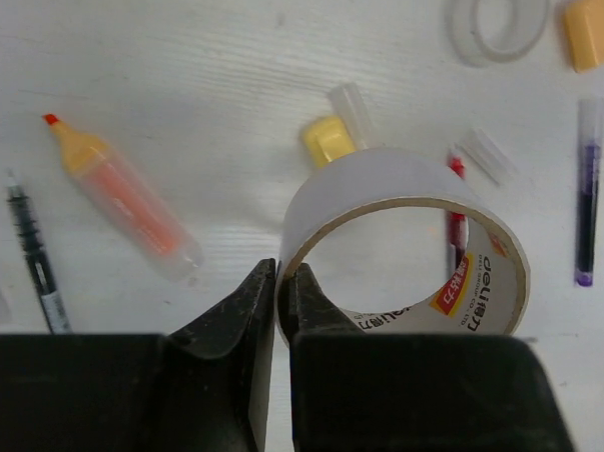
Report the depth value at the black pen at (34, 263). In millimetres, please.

The black pen at (34, 263) sits about 199 millimetres away.

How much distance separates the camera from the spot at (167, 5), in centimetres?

Somewhere near 18.7 centimetres.

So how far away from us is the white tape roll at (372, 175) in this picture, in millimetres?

Approximately 130 millimetres.

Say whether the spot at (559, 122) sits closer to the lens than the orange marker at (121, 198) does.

no

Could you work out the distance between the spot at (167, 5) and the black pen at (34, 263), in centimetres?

Looks like 14.6 centimetres.

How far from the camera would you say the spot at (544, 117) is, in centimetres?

Estimated at 25.7 centimetres.

